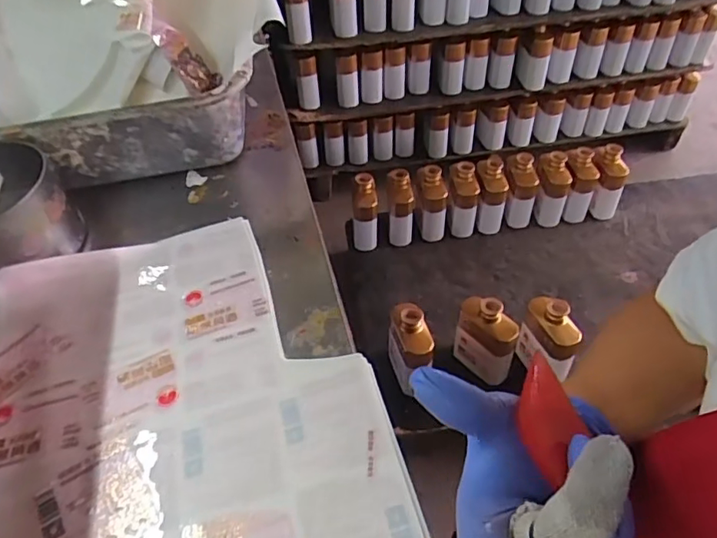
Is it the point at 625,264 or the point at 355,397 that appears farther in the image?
the point at 625,264

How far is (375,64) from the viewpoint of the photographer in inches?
53.07

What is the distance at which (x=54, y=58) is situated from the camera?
2.058 feet

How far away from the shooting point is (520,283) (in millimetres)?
1147

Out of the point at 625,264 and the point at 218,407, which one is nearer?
the point at 218,407

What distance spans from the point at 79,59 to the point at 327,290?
39.7 cm

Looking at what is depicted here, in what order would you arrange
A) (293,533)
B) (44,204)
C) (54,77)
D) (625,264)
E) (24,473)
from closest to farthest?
(293,533), (24,473), (44,204), (54,77), (625,264)

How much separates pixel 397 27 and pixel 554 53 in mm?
399

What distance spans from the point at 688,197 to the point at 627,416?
121.5 centimetres

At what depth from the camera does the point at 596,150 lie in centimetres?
119.3

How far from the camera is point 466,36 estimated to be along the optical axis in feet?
4.304

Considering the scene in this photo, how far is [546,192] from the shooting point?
121.3 centimetres

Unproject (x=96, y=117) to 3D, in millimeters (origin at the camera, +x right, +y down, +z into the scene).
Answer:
(-255, -148, 542)

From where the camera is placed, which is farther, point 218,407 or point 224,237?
point 224,237

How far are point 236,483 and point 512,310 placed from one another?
2.817 ft

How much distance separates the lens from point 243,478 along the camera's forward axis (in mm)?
382

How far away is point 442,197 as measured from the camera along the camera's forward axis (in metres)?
1.184

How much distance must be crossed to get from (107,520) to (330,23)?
1226 millimetres

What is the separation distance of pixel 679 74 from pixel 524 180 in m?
0.717

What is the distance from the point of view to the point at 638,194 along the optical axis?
4.356 feet

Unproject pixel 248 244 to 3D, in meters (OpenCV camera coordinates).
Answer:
(-0.106, -0.024, 0.534)

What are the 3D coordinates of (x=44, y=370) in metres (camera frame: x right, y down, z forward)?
(-0.260, 0.084, 0.463)

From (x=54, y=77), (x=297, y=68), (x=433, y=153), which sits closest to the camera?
(x=54, y=77)
